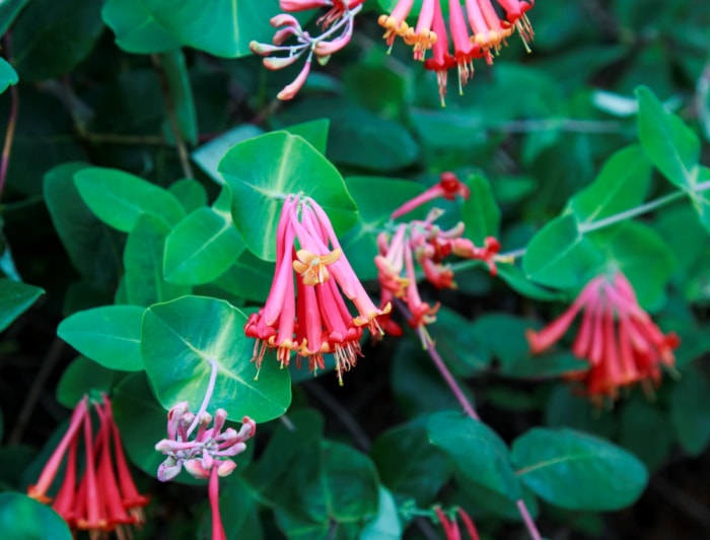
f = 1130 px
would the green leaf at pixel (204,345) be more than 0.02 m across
yes
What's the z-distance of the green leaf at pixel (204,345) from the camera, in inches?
16.6
